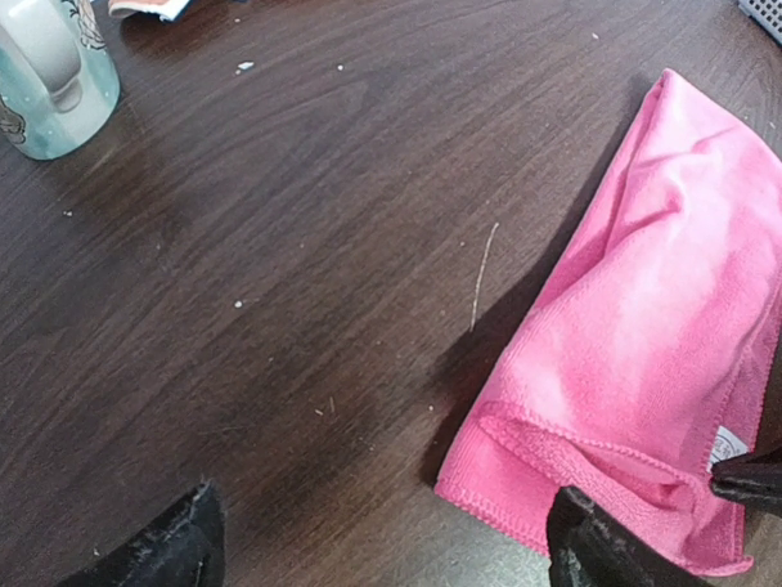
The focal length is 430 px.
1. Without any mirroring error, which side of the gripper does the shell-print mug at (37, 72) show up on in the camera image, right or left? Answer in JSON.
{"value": "left"}
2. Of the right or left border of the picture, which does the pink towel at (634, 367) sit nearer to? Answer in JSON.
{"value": "right"}
